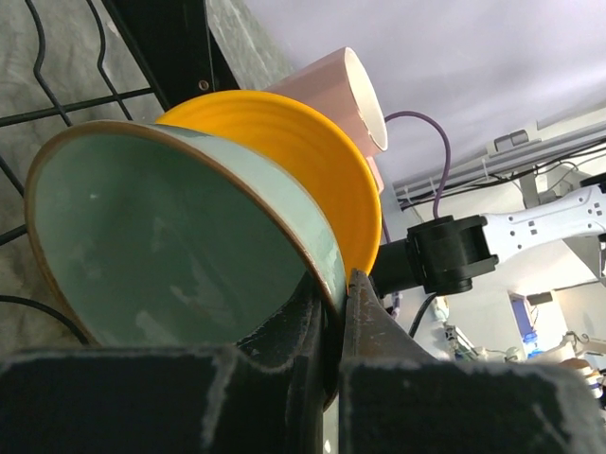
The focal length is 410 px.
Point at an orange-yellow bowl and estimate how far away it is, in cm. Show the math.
Pixel: (275, 125)
Endpoints: (209, 94), (380, 232)
Span in pixels = √((380 − 209)² + (232 − 94)²) = 220 px
Physical span ≈ 10.1 cm
Depth = focal length × physical span / span in pixels = 410 × 10.1 / 220 = 18.8 cm
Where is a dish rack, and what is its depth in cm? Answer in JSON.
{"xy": [185, 70], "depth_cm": 22.0}
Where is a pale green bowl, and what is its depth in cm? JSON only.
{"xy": [180, 232], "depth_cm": 15.5}
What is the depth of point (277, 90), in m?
0.309
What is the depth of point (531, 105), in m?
0.744
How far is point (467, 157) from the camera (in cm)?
83.6
